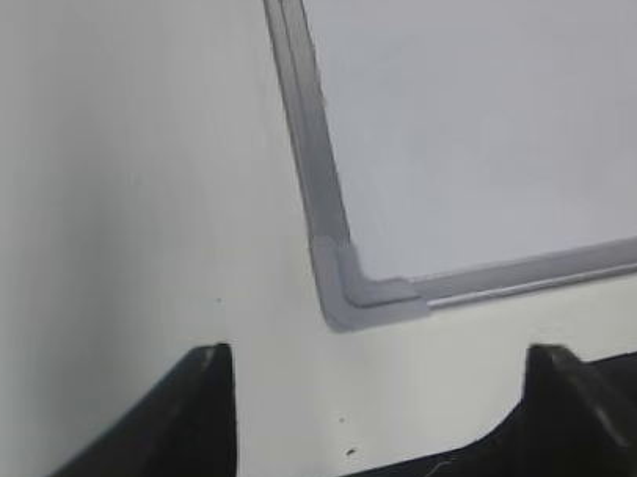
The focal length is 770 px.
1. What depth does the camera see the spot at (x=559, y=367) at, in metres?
0.106 m
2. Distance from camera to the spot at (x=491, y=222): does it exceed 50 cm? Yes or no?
no
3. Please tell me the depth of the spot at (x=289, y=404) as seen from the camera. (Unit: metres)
0.366 m
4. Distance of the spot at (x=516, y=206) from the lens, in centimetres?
38.2 cm
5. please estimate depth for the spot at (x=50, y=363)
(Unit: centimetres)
36.8 cm
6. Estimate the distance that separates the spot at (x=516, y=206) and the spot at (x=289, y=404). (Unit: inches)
5.8 in
